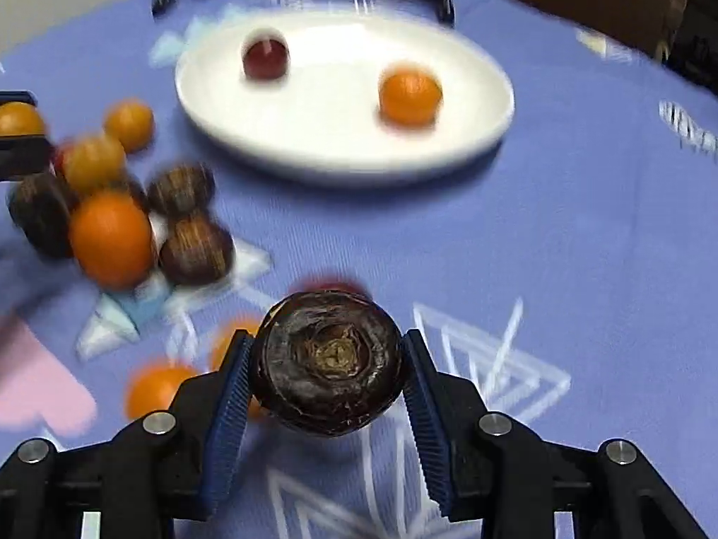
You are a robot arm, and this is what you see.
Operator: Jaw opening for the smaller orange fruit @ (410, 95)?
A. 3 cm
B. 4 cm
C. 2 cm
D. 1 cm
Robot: B. 4 cm
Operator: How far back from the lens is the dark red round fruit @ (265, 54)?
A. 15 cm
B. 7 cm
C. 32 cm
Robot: C. 32 cm
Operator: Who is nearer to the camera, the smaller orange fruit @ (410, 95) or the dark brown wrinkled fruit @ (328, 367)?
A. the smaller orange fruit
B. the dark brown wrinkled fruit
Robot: B. the dark brown wrinkled fruit
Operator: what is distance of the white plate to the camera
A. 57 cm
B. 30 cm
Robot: B. 30 cm
